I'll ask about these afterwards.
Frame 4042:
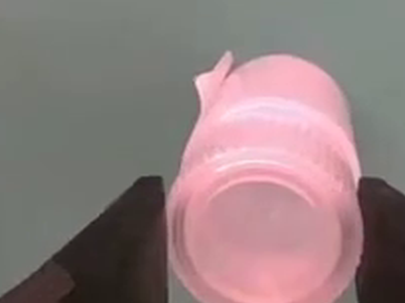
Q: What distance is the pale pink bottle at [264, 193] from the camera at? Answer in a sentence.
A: Seen from the camera, the pale pink bottle at [264, 193] lies at a depth of 10.0 centimeters.
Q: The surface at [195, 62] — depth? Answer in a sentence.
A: The surface at [195, 62] has a depth from the camera of 15.9 centimeters.
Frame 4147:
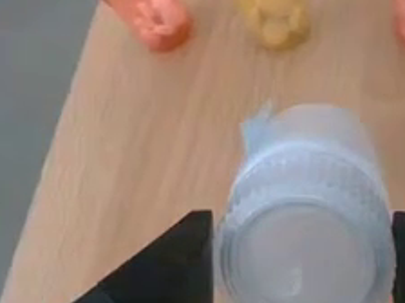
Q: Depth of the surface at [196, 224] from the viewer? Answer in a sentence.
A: The surface at [196, 224] has a depth from the camera of 9.9 centimeters.
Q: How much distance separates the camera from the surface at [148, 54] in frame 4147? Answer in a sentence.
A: The distance between the lens and the surface at [148, 54] in frame 4147 is 23.1 centimeters.
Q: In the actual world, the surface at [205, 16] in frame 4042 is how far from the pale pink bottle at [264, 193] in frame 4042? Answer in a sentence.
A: Measured point to point, the surface at [205, 16] in frame 4042 and the pale pink bottle at [264, 193] in frame 4042 are 6.8 centimeters apart.
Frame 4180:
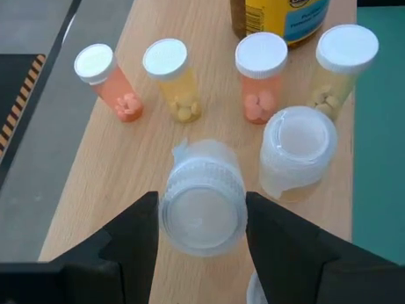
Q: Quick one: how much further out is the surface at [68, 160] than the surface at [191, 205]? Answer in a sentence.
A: From the viewpoint, the surface at [68, 160] is farther than the surface at [191, 205] by approximately 127.5 centimeters.
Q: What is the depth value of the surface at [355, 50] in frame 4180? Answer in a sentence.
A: Along the camera's viewing axis, the surface at [355, 50] in frame 4180 is 14.2 centimeters out.
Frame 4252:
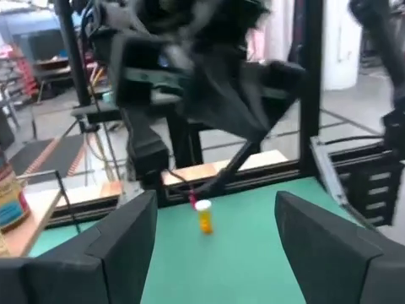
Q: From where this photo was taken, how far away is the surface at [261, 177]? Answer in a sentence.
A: The distance from the camera to the surface at [261, 177] is 65.0 centimeters.
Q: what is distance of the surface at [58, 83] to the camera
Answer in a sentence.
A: The camera sees the surface at [58, 83] at a depth of 419.5 centimeters.
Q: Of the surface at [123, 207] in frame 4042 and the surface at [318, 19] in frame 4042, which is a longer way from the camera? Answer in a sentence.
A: As for the surface at [123, 207] in frame 4042 and the surface at [318, 19] in frame 4042, the farther away is the surface at [318, 19] in frame 4042.
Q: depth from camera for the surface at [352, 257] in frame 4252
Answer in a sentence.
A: In camera coordinates, the surface at [352, 257] in frame 4252 has a depth of 6.4 centimeters.
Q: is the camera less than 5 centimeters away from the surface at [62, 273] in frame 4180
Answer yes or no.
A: Yes
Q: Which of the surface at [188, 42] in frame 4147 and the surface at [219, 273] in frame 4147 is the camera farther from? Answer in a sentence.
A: Given the surface at [188, 42] in frame 4147 and the surface at [219, 273] in frame 4147, the farther one from the lens is the surface at [188, 42] in frame 4147.
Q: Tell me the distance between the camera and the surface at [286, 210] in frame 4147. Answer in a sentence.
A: The distance between the lens and the surface at [286, 210] in frame 4147 is 9.8 centimeters.
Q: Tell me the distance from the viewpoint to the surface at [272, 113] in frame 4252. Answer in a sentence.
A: The estimated depth of the surface at [272, 113] in frame 4252 from the camera is 28.7 centimeters.
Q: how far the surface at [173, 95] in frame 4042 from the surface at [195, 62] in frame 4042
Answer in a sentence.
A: The direct distance between the surface at [173, 95] in frame 4042 and the surface at [195, 62] in frame 4042 works out to 1.1 centimeters.
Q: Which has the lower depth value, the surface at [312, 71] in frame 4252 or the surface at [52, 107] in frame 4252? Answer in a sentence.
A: Between the surface at [312, 71] in frame 4252 and the surface at [52, 107] in frame 4252, the one that comes first in depth is the surface at [312, 71] in frame 4252.
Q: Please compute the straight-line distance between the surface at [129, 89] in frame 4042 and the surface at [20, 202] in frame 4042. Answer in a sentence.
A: The real-world distance between the surface at [129, 89] in frame 4042 and the surface at [20, 202] in frame 4042 is approximately 4.8 centimeters.
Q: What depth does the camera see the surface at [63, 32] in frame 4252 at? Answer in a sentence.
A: The surface at [63, 32] in frame 4252 lies at roughly 92.1 centimeters from the camera.
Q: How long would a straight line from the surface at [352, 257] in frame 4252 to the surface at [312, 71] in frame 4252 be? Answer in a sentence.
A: Measured point to point, the surface at [352, 257] in frame 4252 and the surface at [312, 71] in frame 4252 are 54.7 centimeters apart.
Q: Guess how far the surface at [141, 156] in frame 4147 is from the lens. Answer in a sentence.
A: The depth at the surface at [141, 156] in frame 4147 is 21.7 centimeters.
